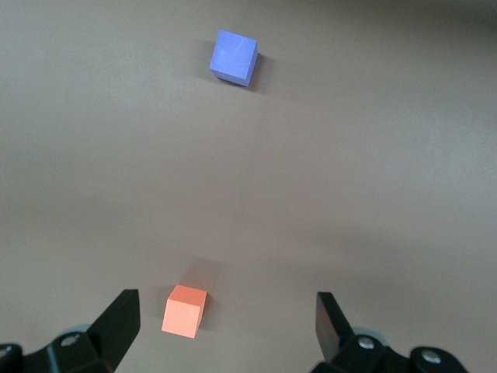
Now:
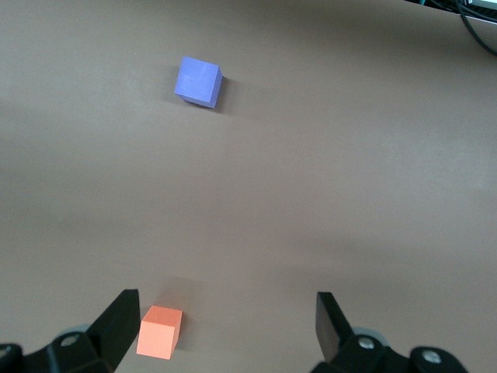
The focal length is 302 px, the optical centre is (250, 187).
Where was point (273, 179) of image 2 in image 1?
[306, 163]
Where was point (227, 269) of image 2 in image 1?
[253, 252]
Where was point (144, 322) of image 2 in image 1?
[170, 300]
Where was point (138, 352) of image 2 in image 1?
[164, 329]
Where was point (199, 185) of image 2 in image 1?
[229, 165]
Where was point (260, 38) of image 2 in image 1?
[299, 13]
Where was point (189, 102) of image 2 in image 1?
[222, 79]
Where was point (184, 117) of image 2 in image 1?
[216, 95]
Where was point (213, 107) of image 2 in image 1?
[247, 85]
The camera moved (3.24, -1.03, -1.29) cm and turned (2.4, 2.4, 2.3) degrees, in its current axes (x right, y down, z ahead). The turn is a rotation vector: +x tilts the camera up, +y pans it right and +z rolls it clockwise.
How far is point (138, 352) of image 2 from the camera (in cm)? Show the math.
Same point in image 1: (164, 329)
Lens distortion: small
Corrected for the turn = (164, 329) rotated by (-2.4, -2.4, -2.3) degrees = (154, 350)
Parallax in x = 154 - 138 = 16 px
Pixels from centre = 154 - 250 = -96 px
Depth = (focal length * move right - pixels from centre * move ahead) / parallax = (302 * 3.24 - (-96) * (-1.29)) / 16 = (978.48 - 123.84) / 16 = 854.64 / 16 = 53.4 cm
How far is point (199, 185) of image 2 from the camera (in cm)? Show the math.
Same point in image 1: (229, 165)
Lens distortion: small
Corrected for the turn = (229, 165) rotated by (-2.4, -2.4, -2.3) degrees = (216, 179)
Parallax in x = 216 - 199 = 17 px
Pixels from centre = 216 - 250 = -34 px
Depth = (focal length * move right - pixels from centre * move ahead) / parallax = (302 * 3.24 - (-34) * (-1.29)) / 17 = (978.48 - 43.86) / 17 = 934.62 / 17 = 55.0 cm
